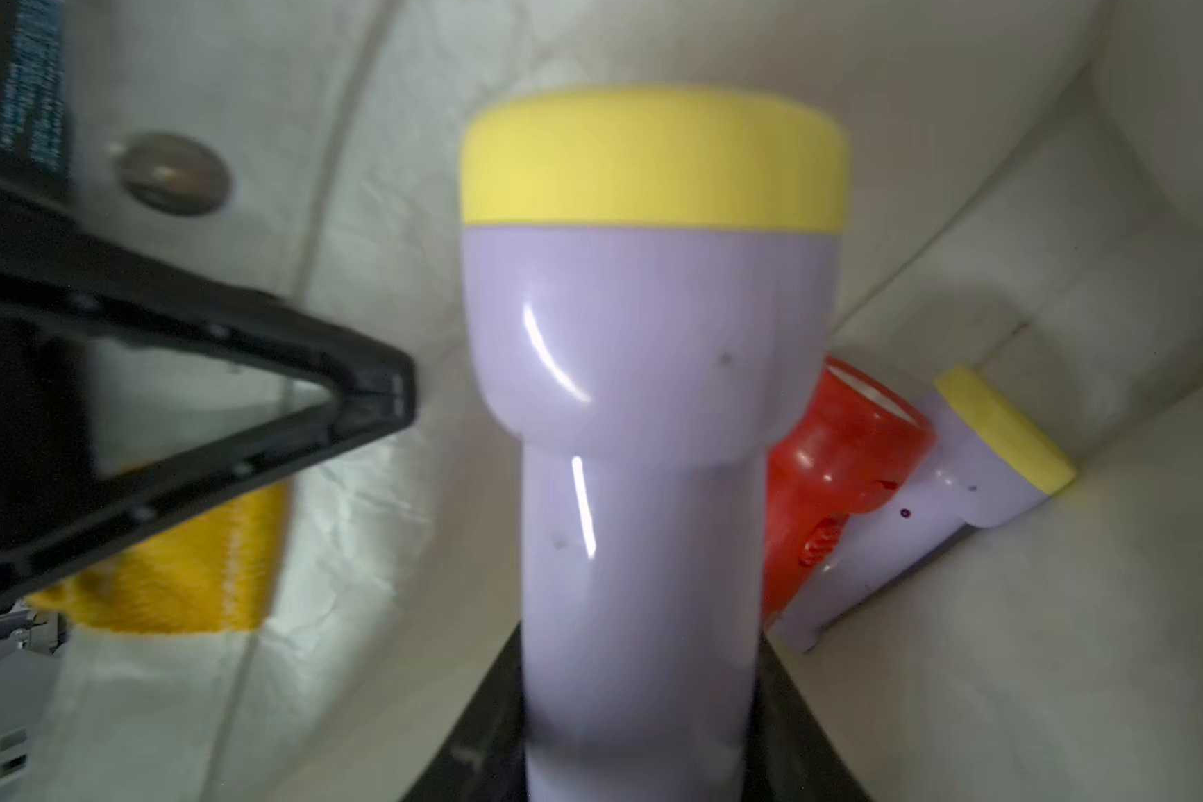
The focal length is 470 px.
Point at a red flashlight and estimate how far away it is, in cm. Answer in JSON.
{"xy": [843, 458], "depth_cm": 14.3}
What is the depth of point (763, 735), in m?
0.07
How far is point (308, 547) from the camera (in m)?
0.11
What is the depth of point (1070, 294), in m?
0.16
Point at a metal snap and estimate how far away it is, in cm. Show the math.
Position in the image: (171, 173)
Endpoints: (163, 212), (182, 136)
Apparent size = sqrt((182 - 163)**2 + (212 - 136)**2) = 78 px
Real size ~ 1.1 cm
Distance = focal length * real size / apparent size = 470 * 1.1 / 78 = 6.6 cm
